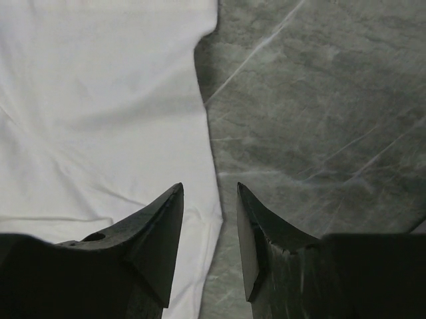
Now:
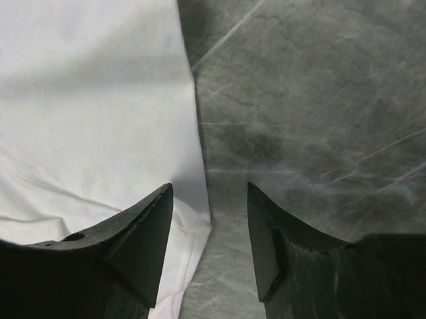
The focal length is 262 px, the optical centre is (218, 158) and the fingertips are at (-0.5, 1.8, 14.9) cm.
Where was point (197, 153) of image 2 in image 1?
[210, 161]
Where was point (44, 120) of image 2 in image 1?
[108, 143]
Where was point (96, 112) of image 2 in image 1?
[142, 136]
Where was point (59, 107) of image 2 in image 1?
[119, 134]
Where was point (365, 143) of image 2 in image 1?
[325, 147]
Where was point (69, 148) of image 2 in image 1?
[122, 162]
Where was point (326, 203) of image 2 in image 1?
[307, 195]
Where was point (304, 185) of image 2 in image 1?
[288, 182]
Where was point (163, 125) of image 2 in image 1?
[186, 143]
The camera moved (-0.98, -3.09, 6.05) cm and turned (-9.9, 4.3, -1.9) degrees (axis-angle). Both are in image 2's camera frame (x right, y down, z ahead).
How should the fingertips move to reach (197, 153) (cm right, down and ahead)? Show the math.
Same point in image 1: (210, 161)
Lens distortion: small
With the camera's turn undone = (210, 161) rotated by (9.9, -4.3, 1.9) degrees = (191, 115)
Shift in y = 115 − 153 = -38 px
Pixels from centre = 115 − 158 = -43 px
Depth = (focal length × move down − pixels from centre × move ahead) ÷ shift = (262 × (-3.09) − (-43) × 6.05) ÷ (-38) = (-809.58 − (-260.15)) ÷ (-38) = -549.43 ÷ (-38) = 14.5 cm
Right of the camera = (x − centre x) × depth ÷ focal length = (197 − 218) × 14.5 ÷ 262 = -1.2 cm
Down from the camera = (y − centre y) × depth ÷ focal length = (153 − 158) × 14.5 ÷ 262 = -0.3 cm
Offset = (right, down, depth) − fingertips = (-1.2, -0.3, 14.5) − (-0.5, 1.8, 14.9) = (-0.7, -2.1, -0.4) cm
Between the fingers? maybe
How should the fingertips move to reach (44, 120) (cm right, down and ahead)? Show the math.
Same point in image 1: (108, 143)
Lens distortion: small
With the camera's turn undone = (108, 143) rotated by (9.9, -4.3, 1.9) degrees = (82, 91)
Shift in x = 82 − 44 = 38 px
Pixels from centre = 82 − 218 = -136 px
Depth = (focal length × move right − pixels from centre × move ahead) ÷ shift = (262 × (-0.98) − (-136) × 6.05) ÷ 38 = (-256.76 − (-822.8)) ÷ 38 = 566.04 ÷ 38 = 14.9 cm
Right of the camera = (x − centre x) × depth ÷ focal length = (44 − 218) × 14.9 ÷ 262 = -9.9 cm
Down from the camera = (y − centre y) × depth ÷ focal length = (120 − 158) × 14.9 ÷ 262 = -2.2 cm
Offset = (right, down, depth) − fingertips = (-9.9, -2.2, 14.9) − (-0.5, 1.8, 14.9) = (-9.4, -4.0, 0.0) cm
Between the fingers? no
